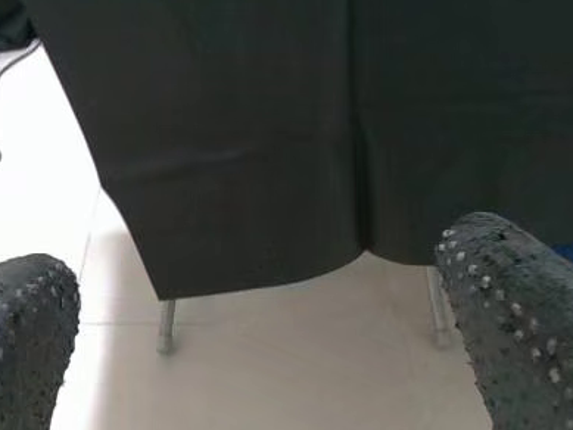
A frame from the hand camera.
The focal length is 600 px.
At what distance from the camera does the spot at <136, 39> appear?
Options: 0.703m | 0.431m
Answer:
0.431m
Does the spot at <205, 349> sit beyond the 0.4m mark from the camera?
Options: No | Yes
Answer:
Yes
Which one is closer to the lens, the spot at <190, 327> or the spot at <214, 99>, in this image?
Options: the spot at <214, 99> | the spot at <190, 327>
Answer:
the spot at <214, 99>
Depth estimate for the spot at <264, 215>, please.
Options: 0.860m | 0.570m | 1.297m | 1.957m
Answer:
0.570m
